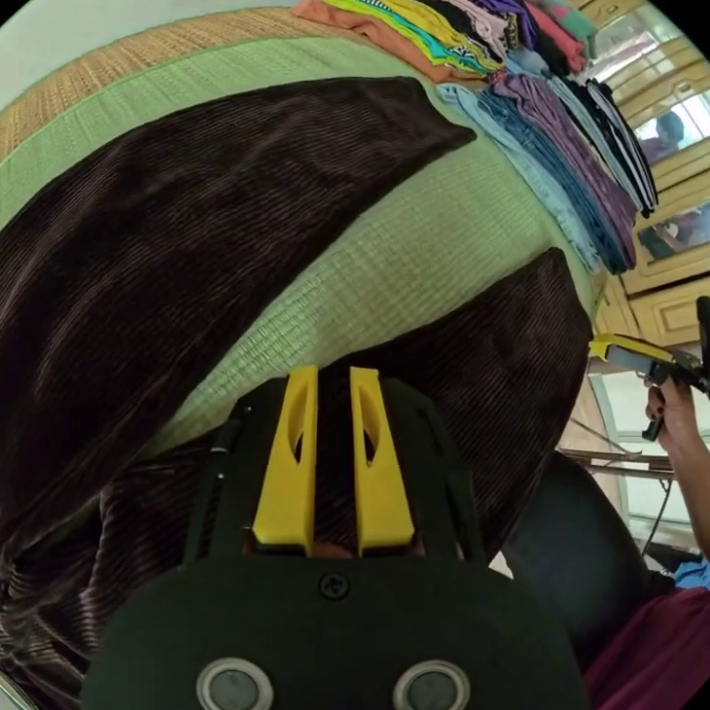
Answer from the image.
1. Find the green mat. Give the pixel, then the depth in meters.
(408, 246), 0.321 m
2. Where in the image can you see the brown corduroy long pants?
(156, 227)
